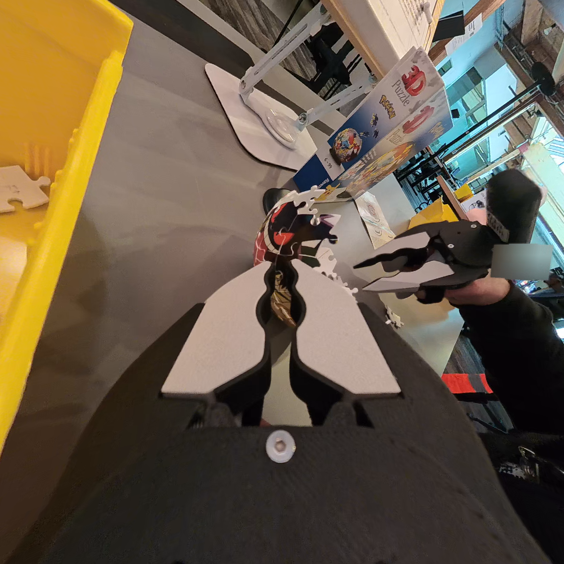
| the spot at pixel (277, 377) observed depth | 19.8cm |
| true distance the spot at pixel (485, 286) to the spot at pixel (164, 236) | 37.8cm |
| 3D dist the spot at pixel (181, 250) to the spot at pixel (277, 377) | 13.0cm |
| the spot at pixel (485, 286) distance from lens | 30.6cm |
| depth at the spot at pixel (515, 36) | 464.6cm |
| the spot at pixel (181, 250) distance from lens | 18.9cm |
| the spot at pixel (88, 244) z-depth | 14.8cm |
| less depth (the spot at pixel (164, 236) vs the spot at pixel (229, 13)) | the spot at pixel (164, 236) |
